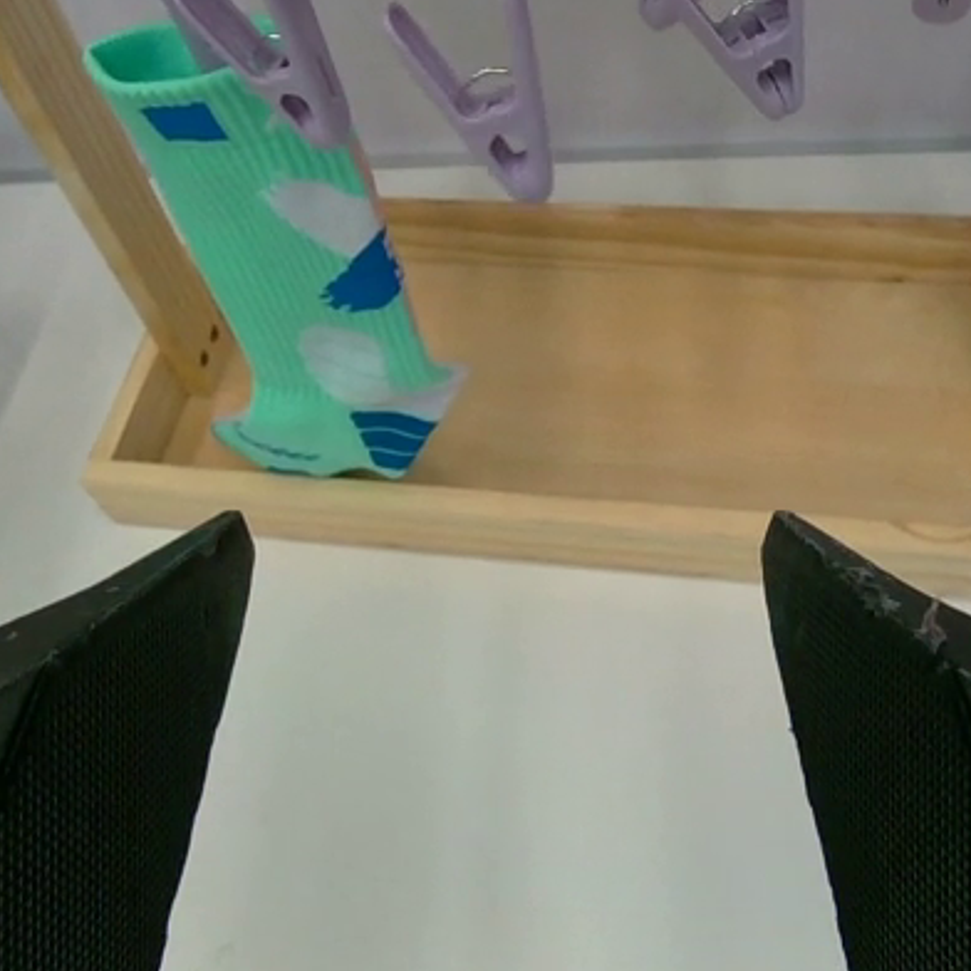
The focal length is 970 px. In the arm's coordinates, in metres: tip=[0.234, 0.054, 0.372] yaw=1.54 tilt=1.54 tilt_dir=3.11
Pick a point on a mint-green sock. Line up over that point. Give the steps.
Mint-green sock: at (276, 216)
Going straight down, the gripper lands at: (589, 940)
Error right in the image ≈ -0.088 m
Error up in the image ≈ 0.175 m
Image right, in the arm's axes = (cos(yaw), sin(yaw)) = (cos(1.54), sin(1.54)) = (0.031, 1.000)
Image up, in the arm's axes = (-sin(yaw), cos(yaw)) = (-1.000, 0.031)
Move = error right × image right + error up × image up = -0.088 × (0.031, 1.000) + 0.175 × (-1.000, 0.031) = (-0.178, -0.083) m
Target = tip + move = (0.234, 0.054) + (-0.178, -0.083) = (0.056, -0.029) m
Length of the move = √((-0.178)² + (-0.083)²) = 0.196 m
Lined up before the move (within 0.02 m)? 0.196 ≥ 0.02, so no
